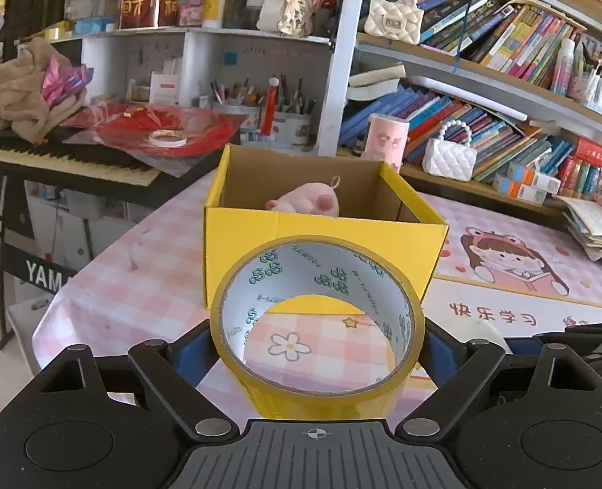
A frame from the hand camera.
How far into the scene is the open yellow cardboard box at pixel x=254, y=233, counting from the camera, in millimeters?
about 318 mm

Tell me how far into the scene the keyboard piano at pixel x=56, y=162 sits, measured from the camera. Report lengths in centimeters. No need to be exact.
about 64 cm

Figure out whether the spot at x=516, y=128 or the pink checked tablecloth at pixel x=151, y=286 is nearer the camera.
the pink checked tablecloth at pixel x=151, y=286

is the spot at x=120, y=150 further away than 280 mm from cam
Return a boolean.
true

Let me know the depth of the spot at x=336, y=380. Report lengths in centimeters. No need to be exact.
about 30 cm

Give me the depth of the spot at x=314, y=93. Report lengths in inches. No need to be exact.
about 38 in

